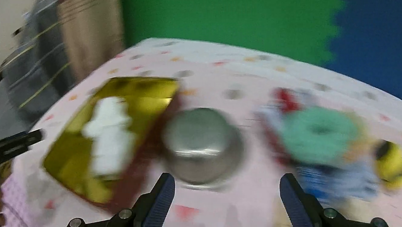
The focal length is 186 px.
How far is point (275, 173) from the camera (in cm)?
23.6
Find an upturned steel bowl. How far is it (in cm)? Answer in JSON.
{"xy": [202, 145], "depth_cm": 22.0}
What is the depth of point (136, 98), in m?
0.35
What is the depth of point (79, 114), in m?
0.27
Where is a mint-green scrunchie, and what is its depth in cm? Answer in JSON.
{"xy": [319, 133], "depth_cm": 19.2}
